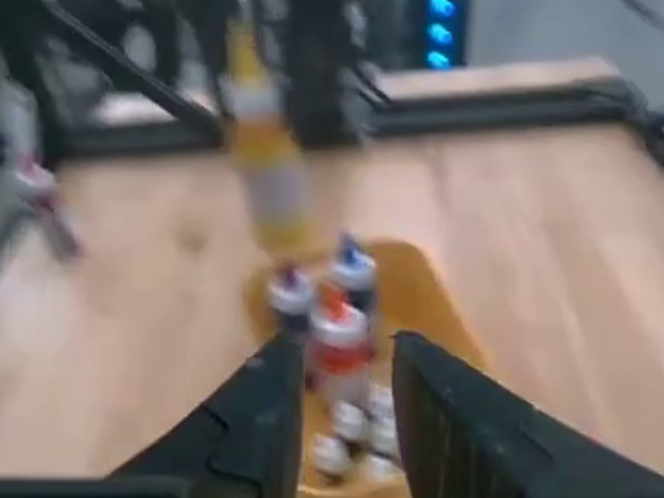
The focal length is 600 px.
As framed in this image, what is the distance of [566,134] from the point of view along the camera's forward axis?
29.41 inches

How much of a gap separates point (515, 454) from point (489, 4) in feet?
13.274

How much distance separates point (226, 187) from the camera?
71.3 cm

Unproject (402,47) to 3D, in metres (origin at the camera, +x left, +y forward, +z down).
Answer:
(-0.316, 2.812, -0.921)

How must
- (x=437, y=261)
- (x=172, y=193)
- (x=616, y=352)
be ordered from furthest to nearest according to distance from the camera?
(x=172, y=193) → (x=437, y=261) → (x=616, y=352)

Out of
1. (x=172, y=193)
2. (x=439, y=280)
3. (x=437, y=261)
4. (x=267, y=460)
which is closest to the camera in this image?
(x=267, y=460)

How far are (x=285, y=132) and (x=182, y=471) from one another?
282 millimetres

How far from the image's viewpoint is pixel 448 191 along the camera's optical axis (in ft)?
2.187

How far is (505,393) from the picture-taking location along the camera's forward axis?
83 millimetres

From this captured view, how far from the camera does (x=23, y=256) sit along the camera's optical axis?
637mm

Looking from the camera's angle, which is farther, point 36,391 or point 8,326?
point 8,326

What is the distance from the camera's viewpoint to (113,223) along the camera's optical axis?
0.675 meters

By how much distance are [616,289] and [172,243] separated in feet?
1.402

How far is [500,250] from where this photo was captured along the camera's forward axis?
1.906 feet

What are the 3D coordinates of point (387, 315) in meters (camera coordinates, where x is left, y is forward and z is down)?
(-0.045, 0.501, 0.056)

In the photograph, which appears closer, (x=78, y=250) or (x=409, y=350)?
(x=409, y=350)

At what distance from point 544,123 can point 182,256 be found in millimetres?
470

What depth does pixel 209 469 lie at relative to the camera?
2.35 inches

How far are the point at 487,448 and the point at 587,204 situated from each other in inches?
24.19

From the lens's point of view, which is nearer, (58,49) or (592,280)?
(592,280)

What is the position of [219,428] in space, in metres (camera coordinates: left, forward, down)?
(0.013, 0.069, 0.021)

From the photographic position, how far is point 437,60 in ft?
9.340

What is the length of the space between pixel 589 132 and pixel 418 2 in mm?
2159
